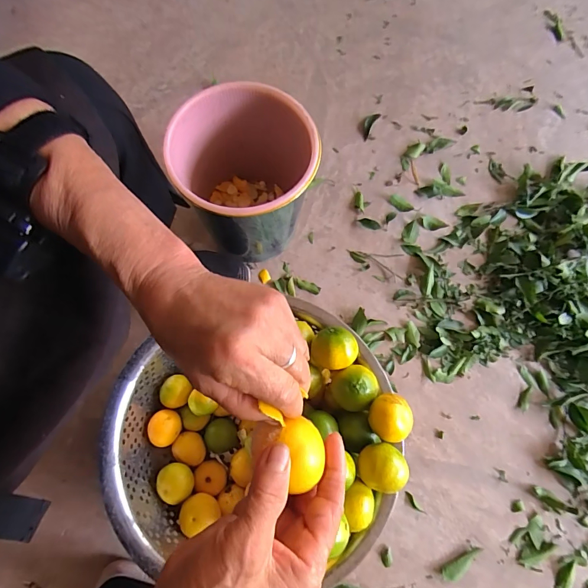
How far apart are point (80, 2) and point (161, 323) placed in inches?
42.62

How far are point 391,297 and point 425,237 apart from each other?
149 mm

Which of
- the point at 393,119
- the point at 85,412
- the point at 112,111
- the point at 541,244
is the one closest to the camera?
the point at 112,111

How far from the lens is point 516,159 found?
0.832 m

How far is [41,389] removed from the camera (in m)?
0.304

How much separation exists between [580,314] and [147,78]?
3.353ft

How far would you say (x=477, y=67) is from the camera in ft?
2.946

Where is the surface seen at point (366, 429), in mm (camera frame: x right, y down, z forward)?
(101, 192, 524)

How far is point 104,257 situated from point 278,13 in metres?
0.938

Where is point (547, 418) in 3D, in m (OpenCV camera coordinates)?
(0.450, 0.223, 0.671)

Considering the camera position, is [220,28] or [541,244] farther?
[220,28]

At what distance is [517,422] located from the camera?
2.193ft

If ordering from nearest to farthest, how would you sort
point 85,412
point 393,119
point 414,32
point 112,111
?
point 112,111, point 85,412, point 393,119, point 414,32

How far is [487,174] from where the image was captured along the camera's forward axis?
823 millimetres

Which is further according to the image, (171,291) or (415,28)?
(415,28)

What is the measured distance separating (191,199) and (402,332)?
0.445 m

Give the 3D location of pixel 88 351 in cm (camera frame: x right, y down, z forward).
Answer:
(-17.8, 5.0, 31.2)

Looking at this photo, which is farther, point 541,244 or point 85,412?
point 541,244

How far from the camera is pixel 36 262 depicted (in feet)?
0.830

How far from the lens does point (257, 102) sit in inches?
22.30

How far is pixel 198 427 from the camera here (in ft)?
1.985

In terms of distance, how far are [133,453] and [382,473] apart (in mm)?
361

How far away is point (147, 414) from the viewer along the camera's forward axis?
0.585 metres
